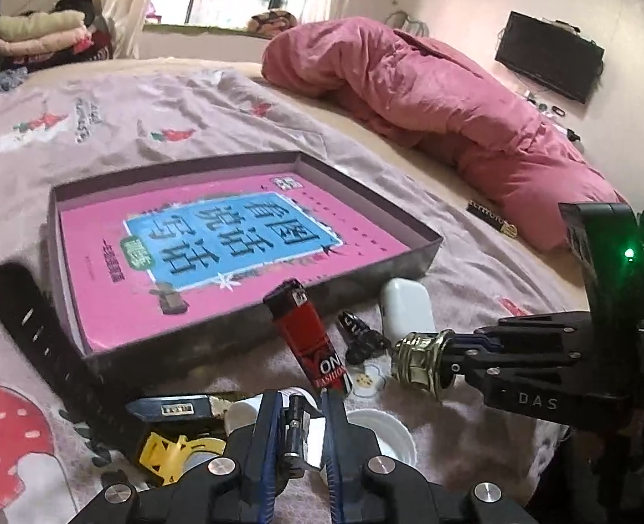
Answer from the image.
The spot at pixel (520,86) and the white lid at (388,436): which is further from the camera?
The spot at pixel (520,86)
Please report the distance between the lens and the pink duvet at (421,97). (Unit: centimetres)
Approximately 70.4 cm
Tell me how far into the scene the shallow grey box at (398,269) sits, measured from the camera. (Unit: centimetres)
Approximately 27.6 cm
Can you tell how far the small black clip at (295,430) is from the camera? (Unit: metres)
Approximately 0.098 m
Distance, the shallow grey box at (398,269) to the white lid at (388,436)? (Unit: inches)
Approximately 5.6 in
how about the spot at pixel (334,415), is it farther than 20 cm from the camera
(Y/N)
N
